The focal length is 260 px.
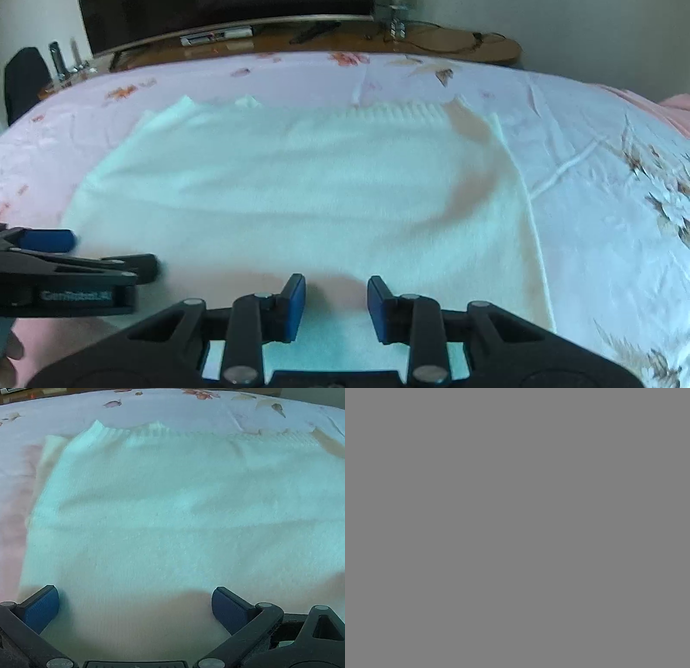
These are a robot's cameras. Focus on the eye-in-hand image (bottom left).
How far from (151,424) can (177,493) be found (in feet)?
0.46

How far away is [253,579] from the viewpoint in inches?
6.47

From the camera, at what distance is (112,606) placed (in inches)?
5.64

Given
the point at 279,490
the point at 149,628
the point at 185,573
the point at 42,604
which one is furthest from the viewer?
the point at 279,490

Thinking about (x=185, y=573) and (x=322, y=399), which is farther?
(x=322, y=399)

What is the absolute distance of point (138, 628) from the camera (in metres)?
0.14

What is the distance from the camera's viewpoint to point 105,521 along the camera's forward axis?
18.9 centimetres

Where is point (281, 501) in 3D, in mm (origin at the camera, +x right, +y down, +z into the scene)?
(101, -23, 223)

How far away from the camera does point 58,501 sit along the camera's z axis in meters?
0.20

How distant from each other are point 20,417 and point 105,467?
0.825 feet

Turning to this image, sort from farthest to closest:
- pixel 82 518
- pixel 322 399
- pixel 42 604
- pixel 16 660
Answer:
1. pixel 322 399
2. pixel 82 518
3. pixel 42 604
4. pixel 16 660

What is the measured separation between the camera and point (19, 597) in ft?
0.44

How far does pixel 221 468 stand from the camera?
253 mm

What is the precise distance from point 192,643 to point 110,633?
0.150ft

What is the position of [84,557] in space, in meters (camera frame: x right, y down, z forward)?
(-0.058, 0.020, 0.165)

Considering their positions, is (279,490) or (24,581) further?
(279,490)

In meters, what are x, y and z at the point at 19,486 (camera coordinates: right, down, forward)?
(-0.151, -0.043, 0.224)

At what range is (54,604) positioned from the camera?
4.97 inches

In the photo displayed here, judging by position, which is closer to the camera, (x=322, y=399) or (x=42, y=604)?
(x=42, y=604)

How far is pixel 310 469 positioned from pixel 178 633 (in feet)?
0.79

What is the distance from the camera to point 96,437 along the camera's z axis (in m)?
0.28

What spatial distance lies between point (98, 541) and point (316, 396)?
57.15 inches

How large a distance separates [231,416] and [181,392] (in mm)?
130
